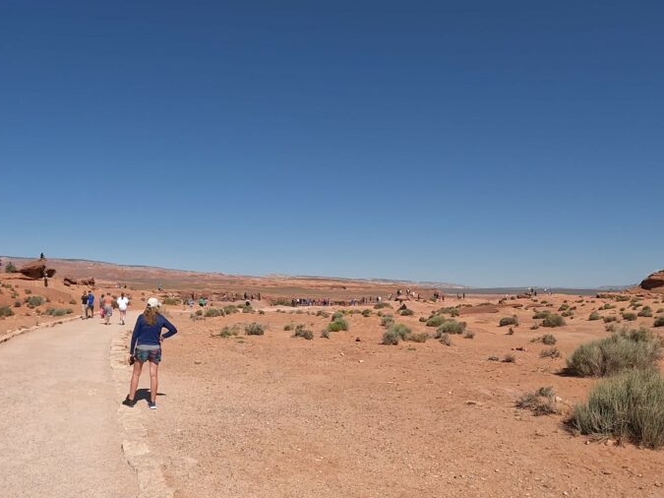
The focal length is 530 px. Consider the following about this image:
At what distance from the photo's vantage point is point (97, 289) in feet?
210

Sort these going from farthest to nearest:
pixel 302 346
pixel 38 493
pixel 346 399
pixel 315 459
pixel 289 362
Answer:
pixel 302 346
pixel 289 362
pixel 346 399
pixel 315 459
pixel 38 493

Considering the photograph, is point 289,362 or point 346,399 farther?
point 289,362

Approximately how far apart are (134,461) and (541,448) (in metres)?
5.90

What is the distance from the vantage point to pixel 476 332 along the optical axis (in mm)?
29076

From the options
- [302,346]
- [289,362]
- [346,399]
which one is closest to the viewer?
[346,399]

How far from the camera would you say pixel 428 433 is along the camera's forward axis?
8871 millimetres

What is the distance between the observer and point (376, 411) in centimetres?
1046

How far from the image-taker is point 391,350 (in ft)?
68.1

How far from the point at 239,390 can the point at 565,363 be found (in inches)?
432

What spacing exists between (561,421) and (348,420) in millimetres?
3959

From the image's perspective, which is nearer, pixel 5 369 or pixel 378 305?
pixel 5 369

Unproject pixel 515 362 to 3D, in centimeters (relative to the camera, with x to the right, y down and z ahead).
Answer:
(620, 384, 1768)

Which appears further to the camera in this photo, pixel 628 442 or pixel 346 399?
pixel 346 399

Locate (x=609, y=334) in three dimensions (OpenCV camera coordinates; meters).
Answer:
(13.88, 4.28, 26.22)

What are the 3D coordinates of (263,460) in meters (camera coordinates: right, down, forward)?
(-0.92, 2.82, 7.03)

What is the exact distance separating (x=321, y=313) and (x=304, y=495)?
130 ft

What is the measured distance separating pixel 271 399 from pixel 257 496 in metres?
5.72

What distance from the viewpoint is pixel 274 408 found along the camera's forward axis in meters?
10.4

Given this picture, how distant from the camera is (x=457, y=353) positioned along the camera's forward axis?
2007 centimetres

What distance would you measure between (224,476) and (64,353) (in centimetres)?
1133

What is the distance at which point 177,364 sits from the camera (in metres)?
15.9

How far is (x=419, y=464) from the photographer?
7229 millimetres
